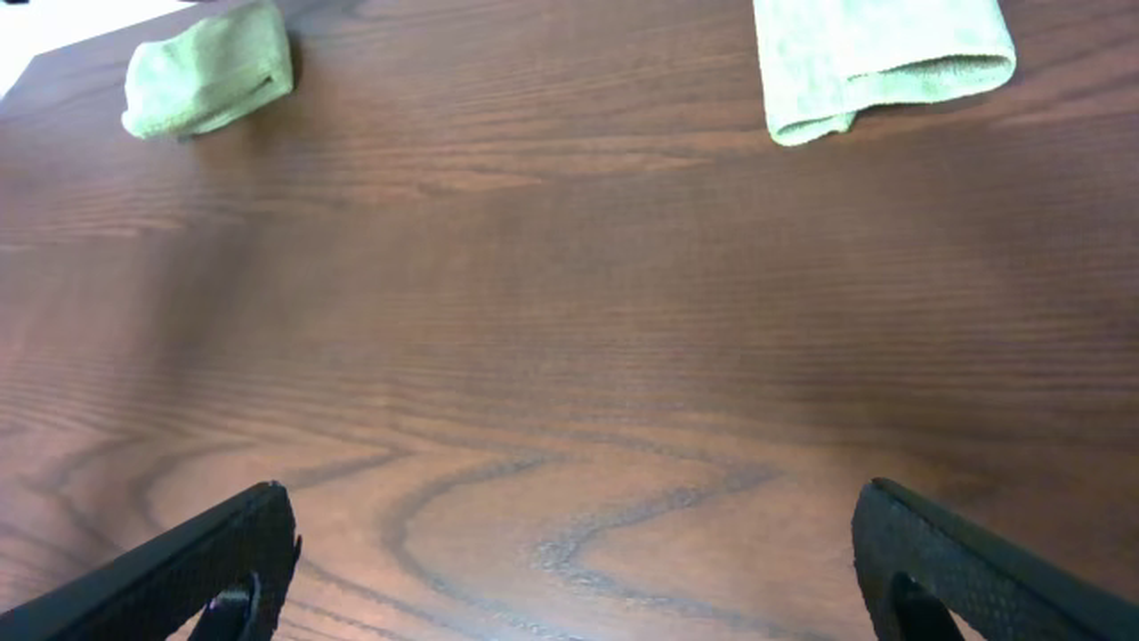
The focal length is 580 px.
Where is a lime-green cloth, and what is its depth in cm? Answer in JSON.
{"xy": [207, 73], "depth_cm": 53.4}
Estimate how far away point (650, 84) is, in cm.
38.4
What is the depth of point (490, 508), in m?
0.298
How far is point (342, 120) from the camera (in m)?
0.492
